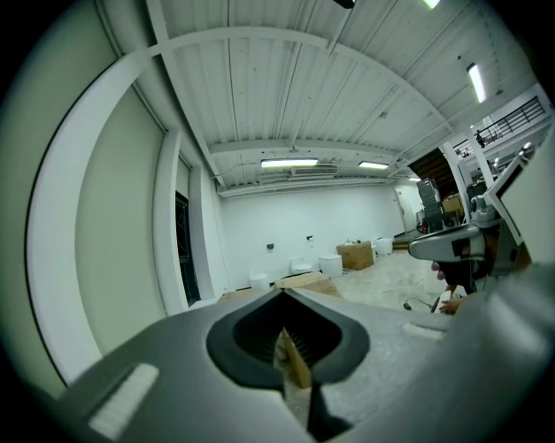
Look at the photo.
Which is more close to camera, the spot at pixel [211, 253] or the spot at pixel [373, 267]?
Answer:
The spot at pixel [211, 253] is closer.
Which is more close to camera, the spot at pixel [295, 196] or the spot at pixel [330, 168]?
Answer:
The spot at pixel [330, 168] is closer.
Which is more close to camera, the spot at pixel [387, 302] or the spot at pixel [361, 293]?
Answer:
The spot at pixel [387, 302] is closer.
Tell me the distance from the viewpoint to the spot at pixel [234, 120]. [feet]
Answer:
5.4 feet, roughly.
